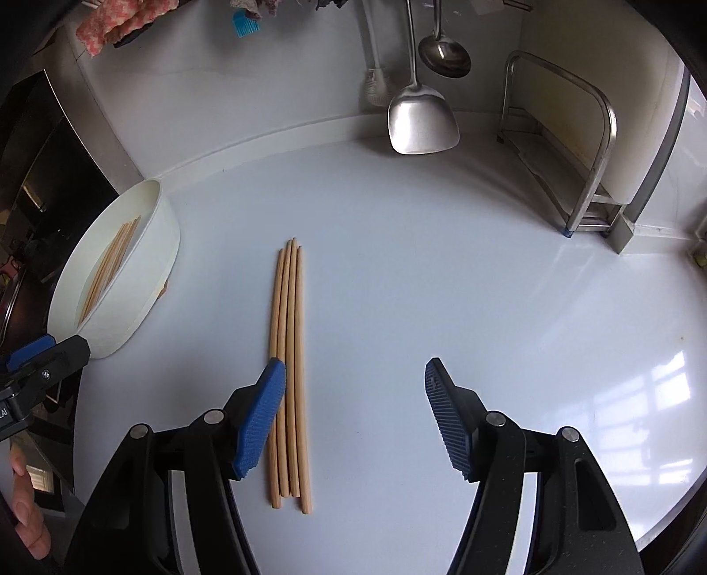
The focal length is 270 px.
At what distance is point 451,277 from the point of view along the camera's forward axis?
0.226 metres

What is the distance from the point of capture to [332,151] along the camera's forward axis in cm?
36.1

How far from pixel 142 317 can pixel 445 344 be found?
320 millimetres

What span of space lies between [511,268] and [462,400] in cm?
18.5

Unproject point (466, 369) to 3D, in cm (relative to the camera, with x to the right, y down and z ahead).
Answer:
(8.3, 5.1, 18.5)

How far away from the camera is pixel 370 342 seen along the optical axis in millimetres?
209

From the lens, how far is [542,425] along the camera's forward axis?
0.495ft

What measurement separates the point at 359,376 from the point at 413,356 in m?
0.043

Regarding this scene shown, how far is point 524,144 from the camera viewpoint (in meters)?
0.285

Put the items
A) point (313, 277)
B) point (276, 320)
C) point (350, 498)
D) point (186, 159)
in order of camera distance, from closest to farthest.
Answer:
point (350, 498) → point (276, 320) → point (313, 277) → point (186, 159)

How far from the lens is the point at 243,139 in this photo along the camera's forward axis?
1.205 ft

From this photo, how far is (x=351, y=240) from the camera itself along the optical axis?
264 millimetres

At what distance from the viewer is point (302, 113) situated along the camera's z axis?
0.341m

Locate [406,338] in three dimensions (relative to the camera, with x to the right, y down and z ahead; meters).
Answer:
(0.040, 0.028, 0.206)

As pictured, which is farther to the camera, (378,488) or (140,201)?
(140,201)

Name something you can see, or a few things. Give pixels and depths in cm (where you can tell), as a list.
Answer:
- metal spatula [420,120]: 27.8 cm
- ladle [444,53]
- metal rack [575,146]

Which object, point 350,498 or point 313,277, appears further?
point 313,277

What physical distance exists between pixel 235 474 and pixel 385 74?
42.9cm
